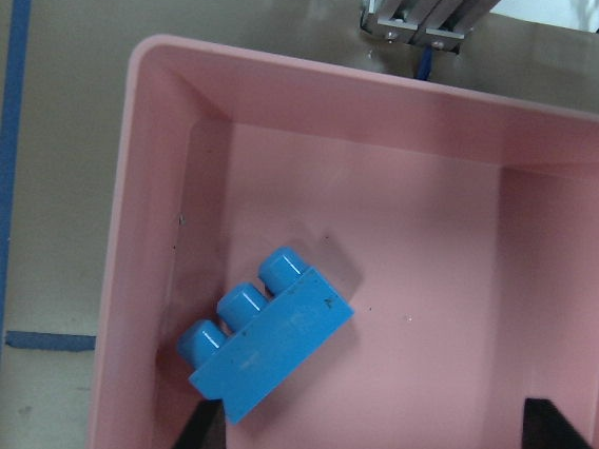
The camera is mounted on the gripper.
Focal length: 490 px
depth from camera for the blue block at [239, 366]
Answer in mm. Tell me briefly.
The blue block at [239, 366] lies at roughly 286 millimetres from the camera.

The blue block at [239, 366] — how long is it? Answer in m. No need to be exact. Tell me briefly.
The object referred to as the blue block at [239, 366] is roughly 0.10 metres long.

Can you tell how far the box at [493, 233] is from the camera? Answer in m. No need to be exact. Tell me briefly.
Relative to the camera, the box at [493, 233] sits at a depth of 0.37 metres.

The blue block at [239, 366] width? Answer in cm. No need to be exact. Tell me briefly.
The blue block at [239, 366] measures 6 centimetres across.

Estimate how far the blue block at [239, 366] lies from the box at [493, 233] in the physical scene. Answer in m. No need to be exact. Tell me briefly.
The distance from the box at [493, 233] to the blue block at [239, 366] is 0.21 metres.

